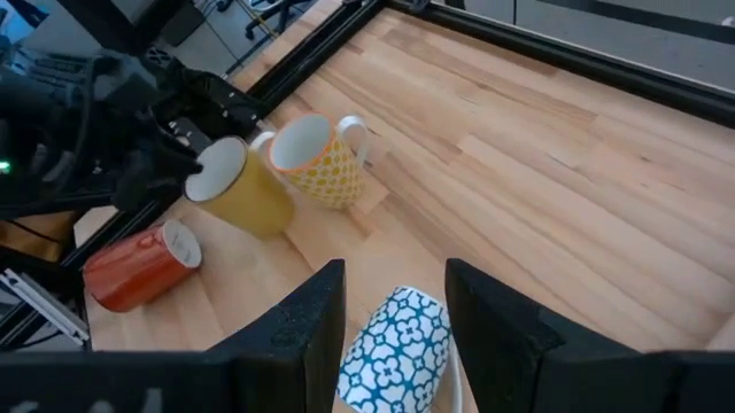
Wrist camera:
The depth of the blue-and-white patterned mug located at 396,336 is 29 cm.
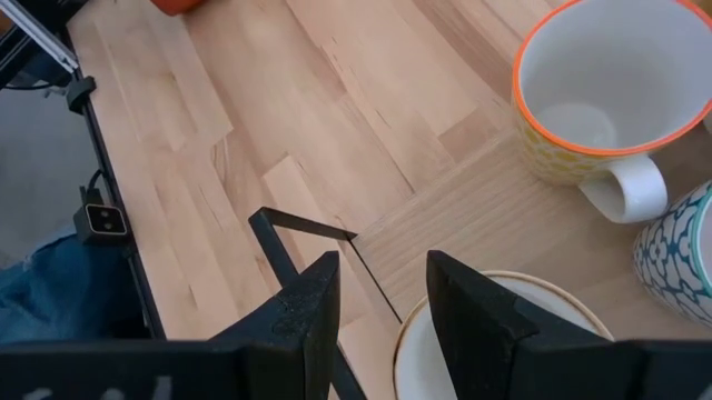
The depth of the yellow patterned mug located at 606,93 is 24 cm.
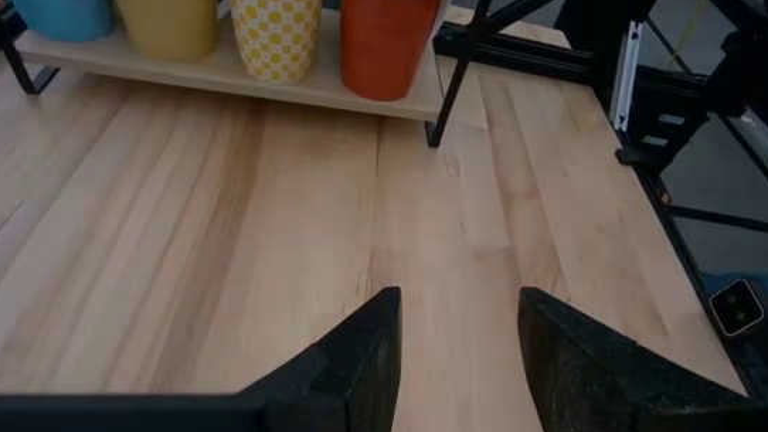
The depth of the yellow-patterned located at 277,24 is 41 cm.
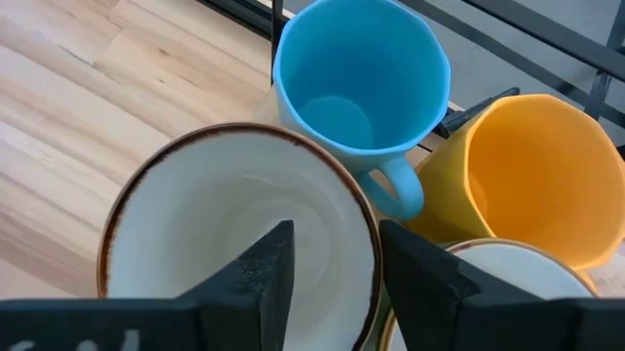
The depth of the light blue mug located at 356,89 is 23 cm.
